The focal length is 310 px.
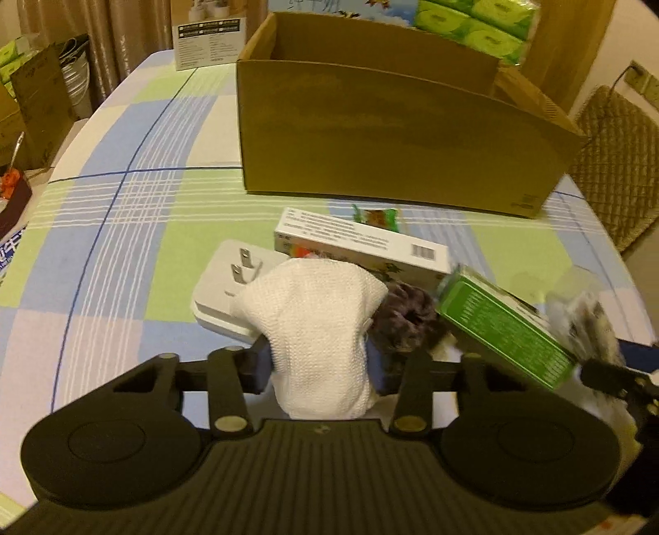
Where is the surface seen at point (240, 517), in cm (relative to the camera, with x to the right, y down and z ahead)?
(-1.3, 4.1, 3.5)

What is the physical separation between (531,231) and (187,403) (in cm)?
38.6

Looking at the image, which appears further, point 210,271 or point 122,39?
point 122,39

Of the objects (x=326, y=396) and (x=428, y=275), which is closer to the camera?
(x=326, y=396)

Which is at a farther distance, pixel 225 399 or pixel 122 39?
pixel 122 39

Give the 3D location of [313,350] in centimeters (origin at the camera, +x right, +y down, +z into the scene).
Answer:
(-0.3, 3.9, 13.0)

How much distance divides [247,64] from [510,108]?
0.681 feet

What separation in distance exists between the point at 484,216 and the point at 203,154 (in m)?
0.319

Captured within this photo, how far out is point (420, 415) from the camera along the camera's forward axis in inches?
2.52

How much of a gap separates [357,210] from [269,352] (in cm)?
17.0

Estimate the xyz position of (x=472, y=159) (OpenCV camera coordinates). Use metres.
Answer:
(0.138, -0.093, 0.247)

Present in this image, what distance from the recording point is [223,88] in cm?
40.6

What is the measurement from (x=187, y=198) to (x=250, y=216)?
69 millimetres

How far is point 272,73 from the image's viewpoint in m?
0.183

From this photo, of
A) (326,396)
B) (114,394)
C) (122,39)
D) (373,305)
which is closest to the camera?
(114,394)

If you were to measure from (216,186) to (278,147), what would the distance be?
83 millimetres

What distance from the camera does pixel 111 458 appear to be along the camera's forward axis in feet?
0.131

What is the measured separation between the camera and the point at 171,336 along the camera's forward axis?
19.3 centimetres

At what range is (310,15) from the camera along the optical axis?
0.296 metres

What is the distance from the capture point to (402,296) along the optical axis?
0.195 m

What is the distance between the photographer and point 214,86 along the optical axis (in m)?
0.408

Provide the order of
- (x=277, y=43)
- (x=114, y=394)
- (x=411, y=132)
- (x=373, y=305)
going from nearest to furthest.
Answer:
(x=114, y=394), (x=373, y=305), (x=411, y=132), (x=277, y=43)

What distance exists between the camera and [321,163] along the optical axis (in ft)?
0.833
